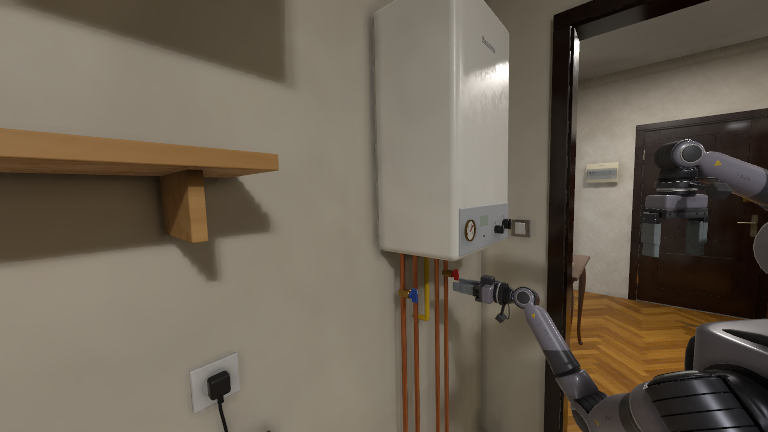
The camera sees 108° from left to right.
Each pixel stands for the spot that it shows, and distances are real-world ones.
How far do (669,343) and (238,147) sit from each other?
3622 millimetres

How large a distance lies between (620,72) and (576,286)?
2.74 meters

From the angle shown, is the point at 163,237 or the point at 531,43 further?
the point at 531,43

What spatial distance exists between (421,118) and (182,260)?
620 mm

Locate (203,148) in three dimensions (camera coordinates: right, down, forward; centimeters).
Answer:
(-22.5, -8.4, 34.9)

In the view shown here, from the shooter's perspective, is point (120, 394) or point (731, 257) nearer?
point (120, 394)

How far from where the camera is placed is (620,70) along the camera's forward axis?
3345 millimetres

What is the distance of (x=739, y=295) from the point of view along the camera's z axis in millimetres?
2884

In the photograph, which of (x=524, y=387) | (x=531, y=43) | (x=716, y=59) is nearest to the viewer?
(x=531, y=43)

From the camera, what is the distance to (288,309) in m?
0.67

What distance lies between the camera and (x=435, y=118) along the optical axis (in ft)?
2.34

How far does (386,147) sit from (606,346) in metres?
2.86

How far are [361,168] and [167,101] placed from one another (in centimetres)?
46.7

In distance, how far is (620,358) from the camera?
89.16 inches

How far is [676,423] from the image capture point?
1.273 ft

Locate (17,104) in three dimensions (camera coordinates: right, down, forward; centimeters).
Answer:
(-47.7, -14.5, 36.3)

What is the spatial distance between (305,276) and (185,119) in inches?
16.20

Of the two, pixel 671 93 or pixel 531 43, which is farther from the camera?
pixel 671 93

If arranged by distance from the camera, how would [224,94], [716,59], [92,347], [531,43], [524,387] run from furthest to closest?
[716,59] → [524,387] → [531,43] → [224,94] → [92,347]

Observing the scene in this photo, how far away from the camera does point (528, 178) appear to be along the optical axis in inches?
52.94

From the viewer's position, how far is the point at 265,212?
61.5 centimetres

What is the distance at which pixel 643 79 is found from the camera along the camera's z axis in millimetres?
3231

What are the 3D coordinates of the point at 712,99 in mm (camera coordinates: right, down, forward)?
(3415, -1211, 2903)
